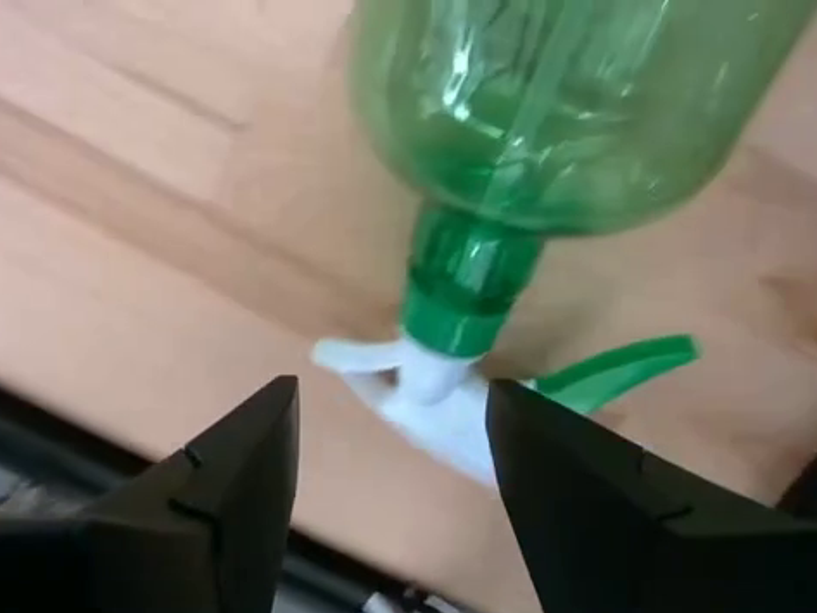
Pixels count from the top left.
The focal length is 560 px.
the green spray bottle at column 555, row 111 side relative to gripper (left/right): right
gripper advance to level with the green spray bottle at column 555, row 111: 1.6 in
